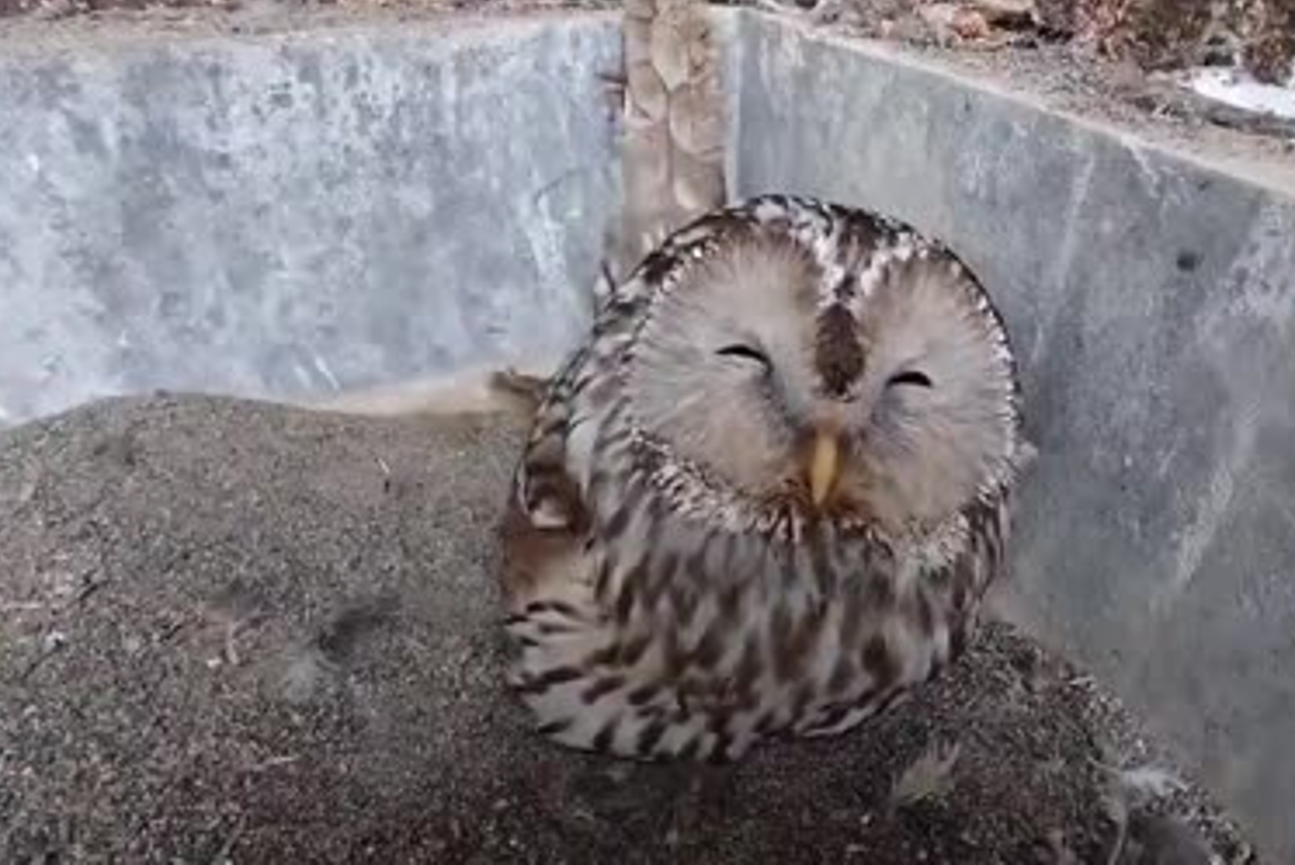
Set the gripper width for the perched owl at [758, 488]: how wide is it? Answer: 21 cm
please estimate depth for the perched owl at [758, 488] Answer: 79 cm
